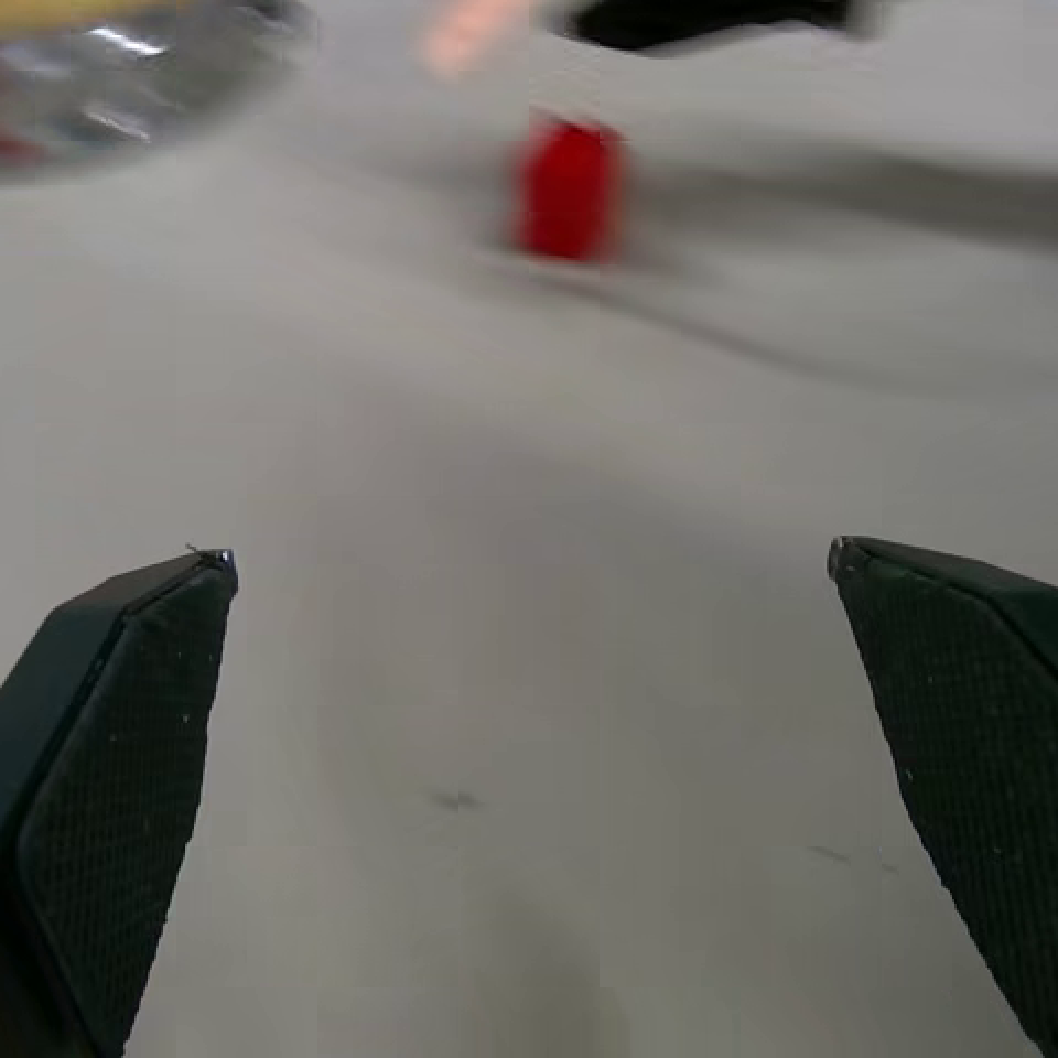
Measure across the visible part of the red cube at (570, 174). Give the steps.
Actual size ≈ 4.2 cm
Edges: (564, 258), (574, 122)
Size in the image = √((574 − 564)² + (258 − 122)²) = 136 px
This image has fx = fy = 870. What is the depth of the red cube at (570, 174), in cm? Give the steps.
Depth = focal length × actual size / size in the image = 870 × 4.2 / 136 = 26.9 cm
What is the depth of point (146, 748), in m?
0.075
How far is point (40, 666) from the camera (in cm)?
6.9
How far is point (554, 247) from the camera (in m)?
0.293
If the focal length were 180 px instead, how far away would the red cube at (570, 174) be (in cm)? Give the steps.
Depth = focal length × actual size / size in the image = 180 × 4.2 / 136 = 5.6 cm
